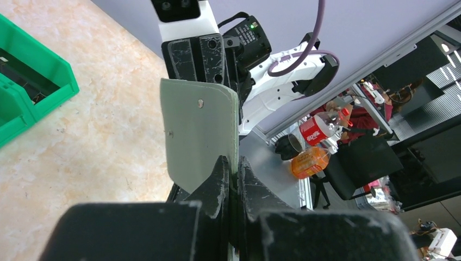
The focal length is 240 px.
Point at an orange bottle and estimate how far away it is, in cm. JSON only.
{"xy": [309, 162], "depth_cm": 97.9}
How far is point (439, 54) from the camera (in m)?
0.87
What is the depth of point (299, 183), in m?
1.04
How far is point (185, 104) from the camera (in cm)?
16.4
